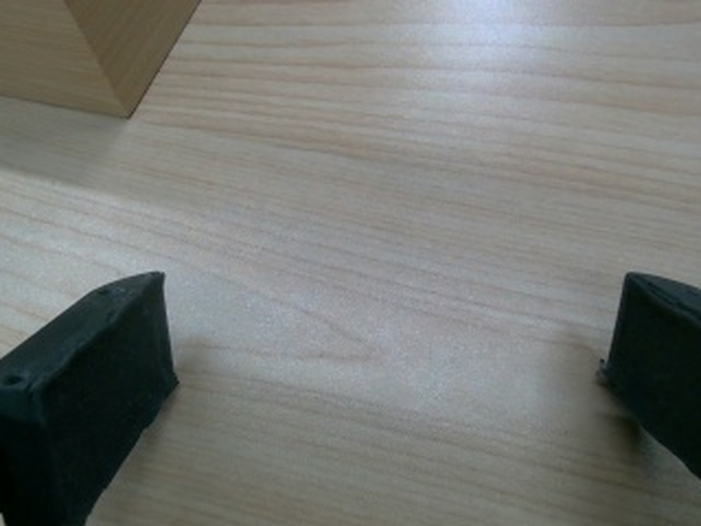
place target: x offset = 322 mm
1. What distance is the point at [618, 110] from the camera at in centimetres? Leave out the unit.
13.2
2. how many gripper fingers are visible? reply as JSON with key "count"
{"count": 2}
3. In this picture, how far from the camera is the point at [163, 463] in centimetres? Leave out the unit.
9.0
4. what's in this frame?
A pale wood-grain surface with a dark gripper finger at each side and the corner of a wooden object at the top left.
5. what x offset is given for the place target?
322 mm
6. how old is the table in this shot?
The photo doesn't show how old the table is, so I can't tell.
